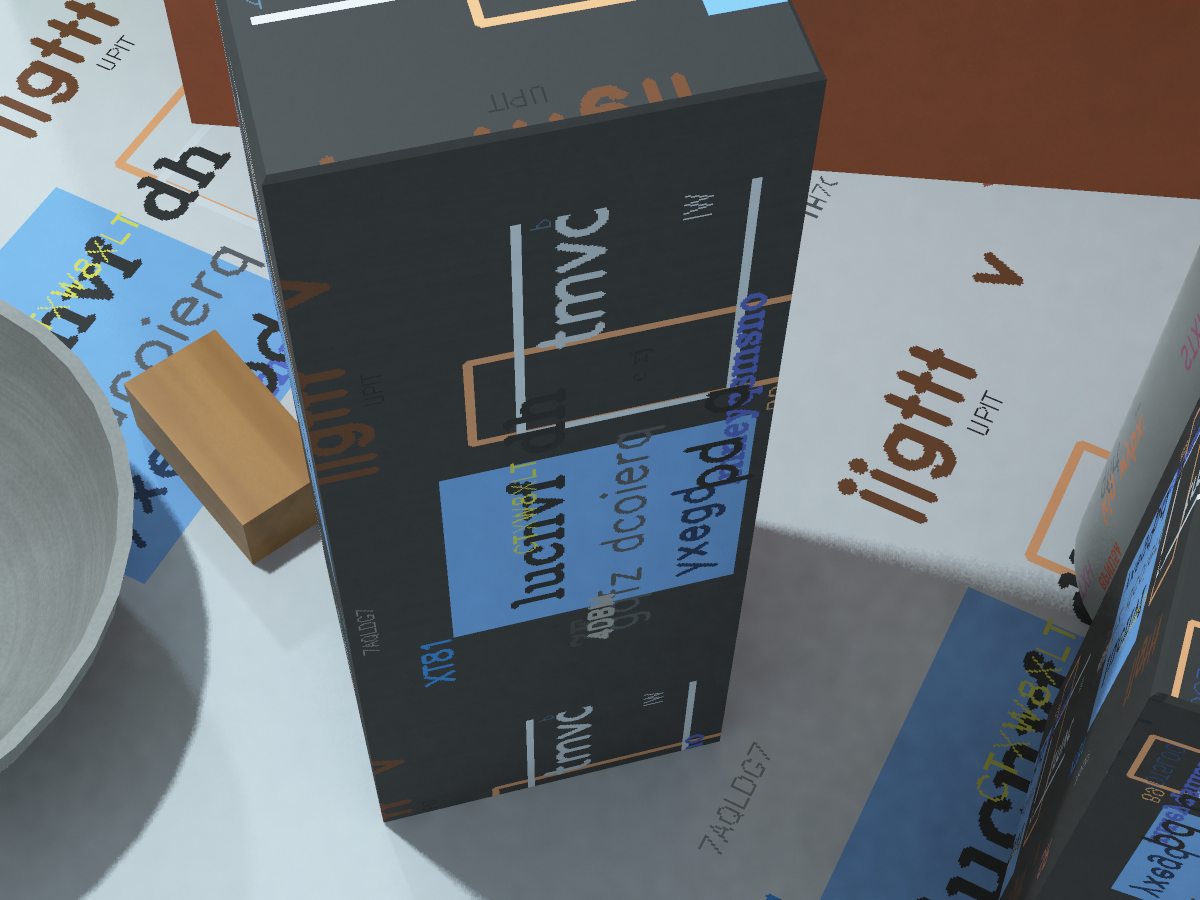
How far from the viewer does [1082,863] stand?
299 mm

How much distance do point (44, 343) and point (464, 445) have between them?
0.151 metres

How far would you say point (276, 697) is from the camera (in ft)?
1.323

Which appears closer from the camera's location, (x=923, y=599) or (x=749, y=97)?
(x=749, y=97)

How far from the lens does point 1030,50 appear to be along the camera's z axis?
44.5 centimetres

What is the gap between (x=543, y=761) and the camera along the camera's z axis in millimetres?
384

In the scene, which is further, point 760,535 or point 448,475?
point 760,535

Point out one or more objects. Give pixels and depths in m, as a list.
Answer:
- box (530, 354): 0.271 m

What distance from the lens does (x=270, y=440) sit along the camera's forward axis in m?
0.418

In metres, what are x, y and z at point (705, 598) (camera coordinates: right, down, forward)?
(0.019, 0.026, 0.345)

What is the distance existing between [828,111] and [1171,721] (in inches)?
9.49

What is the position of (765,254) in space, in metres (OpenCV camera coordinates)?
(0.022, -0.027, 0.266)

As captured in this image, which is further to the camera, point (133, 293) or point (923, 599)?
point (133, 293)

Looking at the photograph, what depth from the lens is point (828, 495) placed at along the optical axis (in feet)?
1.419

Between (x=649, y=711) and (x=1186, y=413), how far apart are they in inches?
4.50

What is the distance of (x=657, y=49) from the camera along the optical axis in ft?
0.790

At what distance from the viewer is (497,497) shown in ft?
0.981

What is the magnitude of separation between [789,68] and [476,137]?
40 millimetres
